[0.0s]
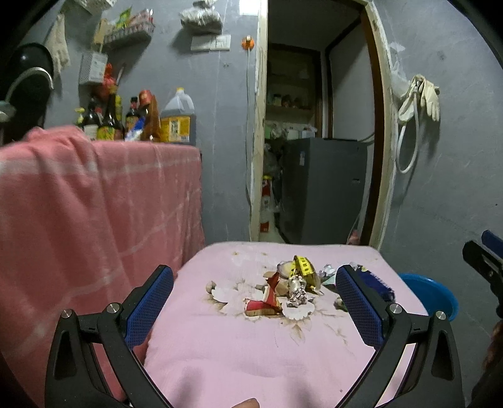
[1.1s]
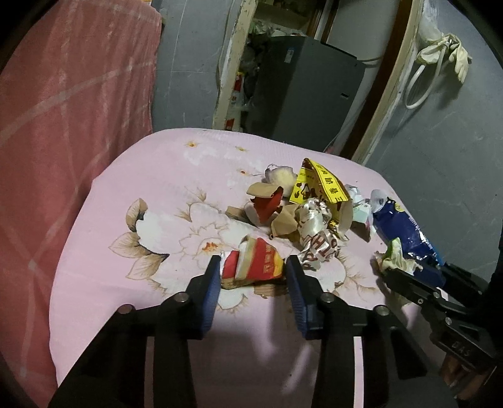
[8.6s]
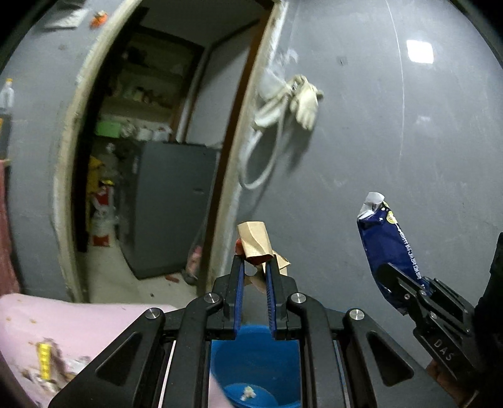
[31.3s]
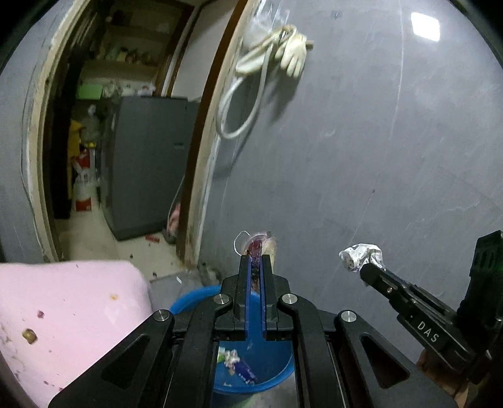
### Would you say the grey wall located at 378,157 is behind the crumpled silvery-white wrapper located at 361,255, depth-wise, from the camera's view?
Yep.

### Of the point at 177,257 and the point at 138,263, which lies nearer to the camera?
The point at 138,263.

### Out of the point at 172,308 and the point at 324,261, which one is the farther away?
The point at 324,261.

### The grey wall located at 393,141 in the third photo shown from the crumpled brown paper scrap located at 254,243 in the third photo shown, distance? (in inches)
25.9 inches.

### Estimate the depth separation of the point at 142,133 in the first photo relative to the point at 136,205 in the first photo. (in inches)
12.5 inches.

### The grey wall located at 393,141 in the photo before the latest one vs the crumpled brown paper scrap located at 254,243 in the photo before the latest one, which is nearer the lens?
The crumpled brown paper scrap.

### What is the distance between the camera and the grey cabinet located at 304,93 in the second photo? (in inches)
35.1 inches.

